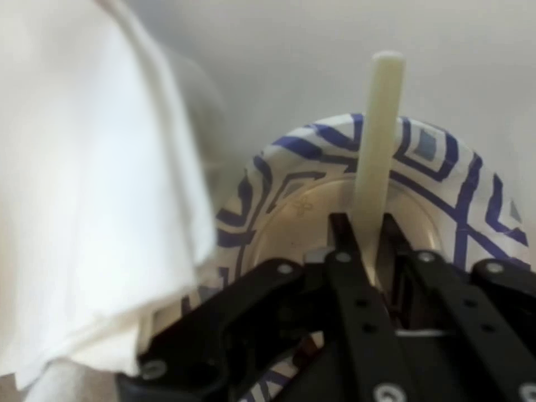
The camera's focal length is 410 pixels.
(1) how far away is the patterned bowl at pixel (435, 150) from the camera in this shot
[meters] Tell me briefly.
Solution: Approximately 0.166 m.
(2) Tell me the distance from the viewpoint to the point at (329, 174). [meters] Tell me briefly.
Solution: Depth: 0.182 m.
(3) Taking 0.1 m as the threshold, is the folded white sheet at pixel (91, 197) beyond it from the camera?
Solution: no
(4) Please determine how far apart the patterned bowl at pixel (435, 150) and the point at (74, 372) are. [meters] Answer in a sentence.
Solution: It's about 0.146 m.
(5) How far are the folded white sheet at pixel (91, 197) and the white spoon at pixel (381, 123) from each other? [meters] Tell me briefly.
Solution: Around 0.103 m.
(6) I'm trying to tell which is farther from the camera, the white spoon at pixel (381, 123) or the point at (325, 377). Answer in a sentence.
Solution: The white spoon at pixel (381, 123) sits farther back.
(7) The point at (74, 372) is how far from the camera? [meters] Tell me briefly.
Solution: 0.095 m or so.
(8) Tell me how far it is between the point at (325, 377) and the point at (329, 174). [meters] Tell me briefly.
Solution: roughly 0.111 m
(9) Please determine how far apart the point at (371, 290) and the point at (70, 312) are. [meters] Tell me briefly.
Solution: approx 0.069 m
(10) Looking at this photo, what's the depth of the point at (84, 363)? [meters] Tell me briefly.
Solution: Around 0.088 m.
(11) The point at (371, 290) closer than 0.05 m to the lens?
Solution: no
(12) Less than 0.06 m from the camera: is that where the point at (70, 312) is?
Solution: no
